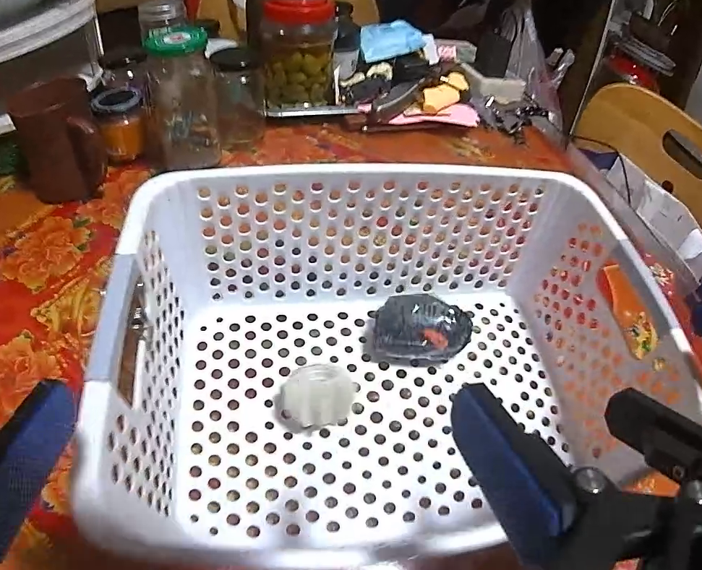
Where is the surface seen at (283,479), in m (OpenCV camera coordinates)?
(-0.036, 0.119, 0.250)

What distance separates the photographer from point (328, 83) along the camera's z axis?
0.517 meters

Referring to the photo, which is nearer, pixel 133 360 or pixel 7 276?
pixel 133 360

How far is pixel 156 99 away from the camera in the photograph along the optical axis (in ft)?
1.226

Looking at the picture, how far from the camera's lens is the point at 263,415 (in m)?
0.275

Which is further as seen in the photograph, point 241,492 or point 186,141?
point 186,141

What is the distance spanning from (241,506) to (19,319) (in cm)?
24.1

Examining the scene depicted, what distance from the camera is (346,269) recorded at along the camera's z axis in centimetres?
32.3

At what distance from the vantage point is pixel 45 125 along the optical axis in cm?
32.2

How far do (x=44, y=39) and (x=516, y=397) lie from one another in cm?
56.0

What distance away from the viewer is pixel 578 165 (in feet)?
1.853

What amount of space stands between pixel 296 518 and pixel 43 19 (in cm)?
51.8

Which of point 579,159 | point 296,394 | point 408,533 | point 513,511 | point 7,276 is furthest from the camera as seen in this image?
point 579,159

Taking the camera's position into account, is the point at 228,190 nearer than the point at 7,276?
Yes

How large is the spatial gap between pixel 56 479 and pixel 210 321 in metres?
0.162

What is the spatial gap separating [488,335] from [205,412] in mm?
219

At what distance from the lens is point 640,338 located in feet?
0.783

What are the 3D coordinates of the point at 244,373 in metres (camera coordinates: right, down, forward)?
(-0.071, 0.060, 0.292)

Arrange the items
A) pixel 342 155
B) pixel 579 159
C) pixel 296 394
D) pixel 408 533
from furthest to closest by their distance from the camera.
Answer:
pixel 579 159, pixel 342 155, pixel 296 394, pixel 408 533

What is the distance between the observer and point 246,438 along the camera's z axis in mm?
266

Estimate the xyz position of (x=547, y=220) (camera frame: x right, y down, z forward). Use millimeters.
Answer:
(152, -46, 315)

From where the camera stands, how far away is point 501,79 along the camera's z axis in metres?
0.637

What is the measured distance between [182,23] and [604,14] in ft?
6.966
